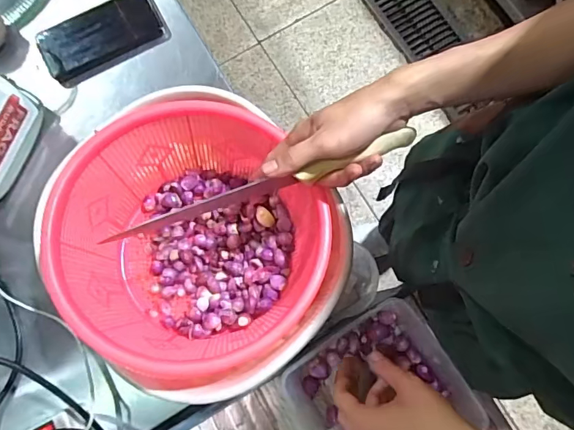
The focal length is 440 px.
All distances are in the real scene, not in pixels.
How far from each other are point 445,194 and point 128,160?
1.080 feet

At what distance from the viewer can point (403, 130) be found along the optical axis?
40.2 cm

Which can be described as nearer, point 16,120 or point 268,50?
point 16,120

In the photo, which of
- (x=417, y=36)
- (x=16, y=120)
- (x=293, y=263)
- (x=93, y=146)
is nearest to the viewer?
(x=93, y=146)

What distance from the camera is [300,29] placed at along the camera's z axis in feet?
5.110

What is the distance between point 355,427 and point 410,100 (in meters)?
0.294

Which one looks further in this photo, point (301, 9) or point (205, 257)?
point (301, 9)

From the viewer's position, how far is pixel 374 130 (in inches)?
14.73

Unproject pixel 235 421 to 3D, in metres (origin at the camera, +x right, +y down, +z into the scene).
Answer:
(-0.058, 0.234, 0.504)

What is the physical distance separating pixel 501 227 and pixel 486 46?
156 mm

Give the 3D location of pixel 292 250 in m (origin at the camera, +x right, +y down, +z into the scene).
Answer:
(0.006, 0.041, 0.514)

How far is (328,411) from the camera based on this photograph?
0.501m

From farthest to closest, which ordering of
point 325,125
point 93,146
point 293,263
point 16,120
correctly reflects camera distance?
point 16,120
point 293,263
point 93,146
point 325,125

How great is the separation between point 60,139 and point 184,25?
0.769 feet

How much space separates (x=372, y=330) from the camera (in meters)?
0.495

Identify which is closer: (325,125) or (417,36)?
(325,125)

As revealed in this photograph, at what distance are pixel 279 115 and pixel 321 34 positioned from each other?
0.343 meters

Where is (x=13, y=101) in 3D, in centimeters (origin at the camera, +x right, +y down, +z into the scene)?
(-33.8, -14.1, 56.5)

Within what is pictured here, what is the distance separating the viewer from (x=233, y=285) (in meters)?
0.519

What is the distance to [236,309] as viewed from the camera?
1.640 feet

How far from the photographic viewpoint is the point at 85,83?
24.44 inches

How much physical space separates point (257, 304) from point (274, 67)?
47.52 inches

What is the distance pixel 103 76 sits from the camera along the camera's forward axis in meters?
0.620
